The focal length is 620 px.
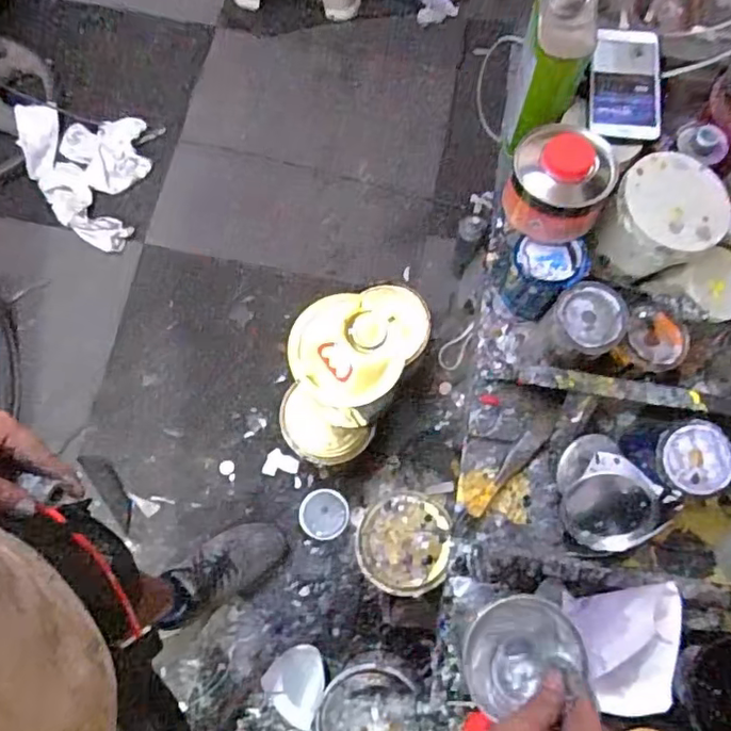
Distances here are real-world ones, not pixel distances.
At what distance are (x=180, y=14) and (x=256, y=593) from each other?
1.53 metres

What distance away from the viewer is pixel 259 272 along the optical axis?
4.500ft

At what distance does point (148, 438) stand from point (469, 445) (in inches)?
32.01

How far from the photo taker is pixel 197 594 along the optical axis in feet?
3.54

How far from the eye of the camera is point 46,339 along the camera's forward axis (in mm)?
1356

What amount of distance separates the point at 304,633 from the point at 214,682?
7.10 inches

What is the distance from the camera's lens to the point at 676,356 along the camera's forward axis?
664 mm

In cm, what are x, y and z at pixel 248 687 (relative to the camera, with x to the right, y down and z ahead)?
(-21.2, 58.6, 113.0)

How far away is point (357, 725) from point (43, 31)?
5.448ft

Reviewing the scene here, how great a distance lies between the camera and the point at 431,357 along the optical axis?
4.291ft

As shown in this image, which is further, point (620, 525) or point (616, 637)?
point (620, 525)

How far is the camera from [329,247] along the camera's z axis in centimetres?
138.3

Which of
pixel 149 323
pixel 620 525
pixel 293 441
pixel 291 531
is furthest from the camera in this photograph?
pixel 149 323

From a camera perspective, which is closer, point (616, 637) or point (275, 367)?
point (616, 637)

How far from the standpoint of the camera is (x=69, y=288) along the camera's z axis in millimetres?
1364

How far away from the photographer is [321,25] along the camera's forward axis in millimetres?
1592

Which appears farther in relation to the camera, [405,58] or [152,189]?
[405,58]

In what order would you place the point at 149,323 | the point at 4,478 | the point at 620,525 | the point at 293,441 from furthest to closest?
1. the point at 149,323
2. the point at 293,441
3. the point at 620,525
4. the point at 4,478

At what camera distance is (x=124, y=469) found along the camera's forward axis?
125.3 centimetres

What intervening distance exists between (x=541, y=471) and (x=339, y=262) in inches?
31.42

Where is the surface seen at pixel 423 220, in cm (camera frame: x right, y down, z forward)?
(12.6, -31.5, 134.6)

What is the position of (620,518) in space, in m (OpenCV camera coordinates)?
(0.280, 0.168, 0.682)

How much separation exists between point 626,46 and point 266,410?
2.896 feet
